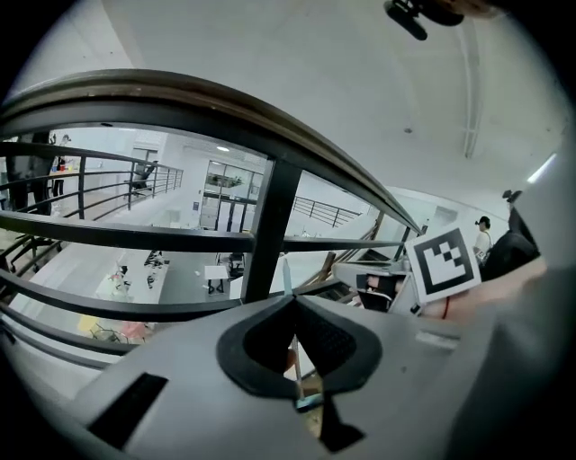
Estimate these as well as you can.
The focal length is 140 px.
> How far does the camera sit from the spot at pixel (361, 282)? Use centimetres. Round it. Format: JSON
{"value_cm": 16}
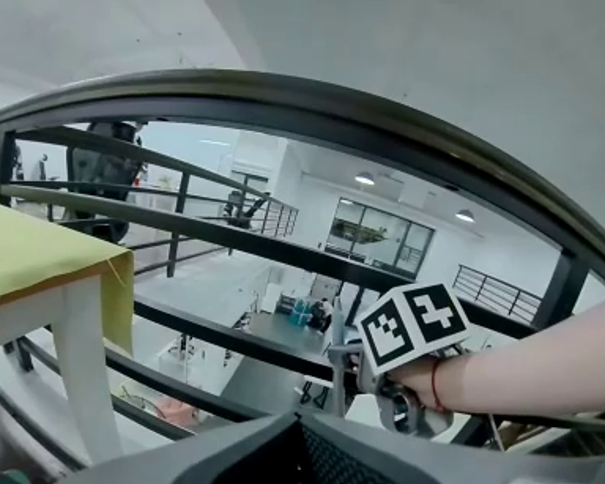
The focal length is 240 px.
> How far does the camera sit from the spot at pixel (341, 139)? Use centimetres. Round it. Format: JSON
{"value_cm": 32}
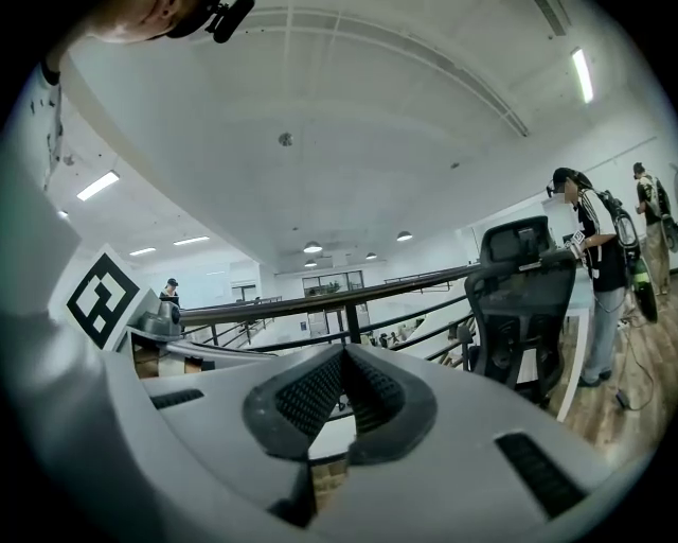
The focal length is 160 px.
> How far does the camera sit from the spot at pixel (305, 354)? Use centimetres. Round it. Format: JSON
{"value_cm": 9}
